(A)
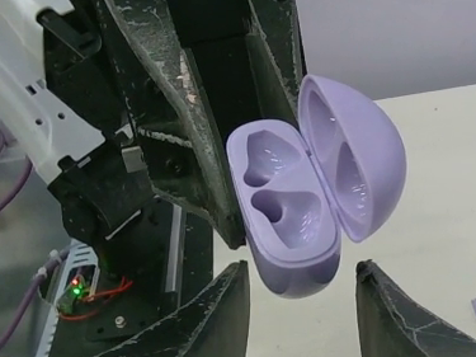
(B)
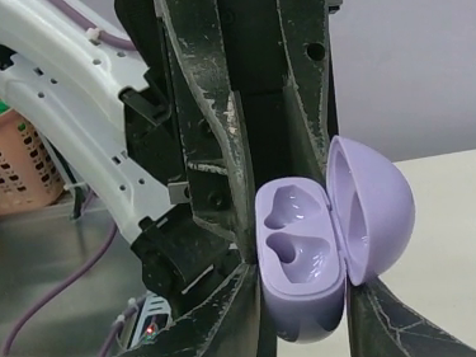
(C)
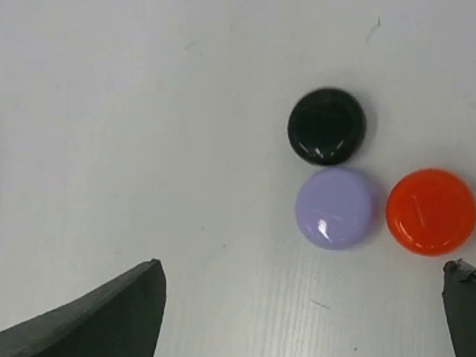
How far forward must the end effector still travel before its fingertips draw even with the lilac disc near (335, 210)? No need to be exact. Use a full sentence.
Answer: Measured along the approach axis, the fingertips are short of the lilac disc near (335, 210) by 11 centimetres.
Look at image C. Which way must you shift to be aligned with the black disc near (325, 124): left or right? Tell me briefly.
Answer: The black disc near (325, 124) lies to the gripper's right.
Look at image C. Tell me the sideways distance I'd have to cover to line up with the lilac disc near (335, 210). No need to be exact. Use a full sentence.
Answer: For the fingers to line up with the lilac disc near (335, 210), the hand should shift 2 centimetres right.
